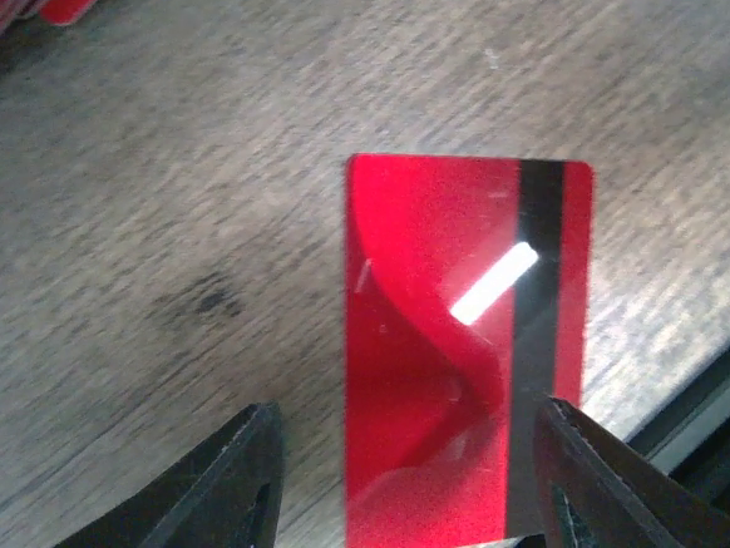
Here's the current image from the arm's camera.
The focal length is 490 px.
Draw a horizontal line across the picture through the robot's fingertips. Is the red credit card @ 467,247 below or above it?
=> above
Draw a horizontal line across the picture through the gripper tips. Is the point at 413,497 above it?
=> no
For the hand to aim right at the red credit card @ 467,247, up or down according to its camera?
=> up
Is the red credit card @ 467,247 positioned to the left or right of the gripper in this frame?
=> right
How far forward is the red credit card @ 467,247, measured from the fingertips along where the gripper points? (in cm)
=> 2.1 cm
